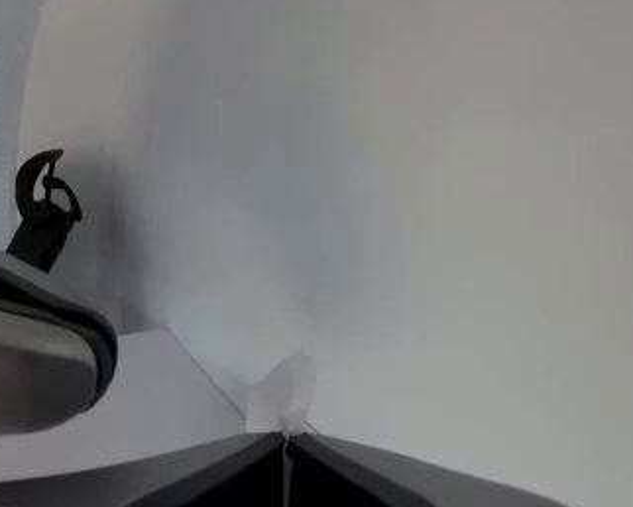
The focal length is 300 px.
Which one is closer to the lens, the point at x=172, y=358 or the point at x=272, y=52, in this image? The point at x=272, y=52
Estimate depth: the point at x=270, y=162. 29.0 cm
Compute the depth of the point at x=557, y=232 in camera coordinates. 14.1 cm
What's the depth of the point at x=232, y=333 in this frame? 33.7 cm
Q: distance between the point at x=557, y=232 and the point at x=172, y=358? 44.1 cm
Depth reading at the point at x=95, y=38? 70.8 cm
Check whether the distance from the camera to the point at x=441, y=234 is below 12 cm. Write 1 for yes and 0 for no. 0
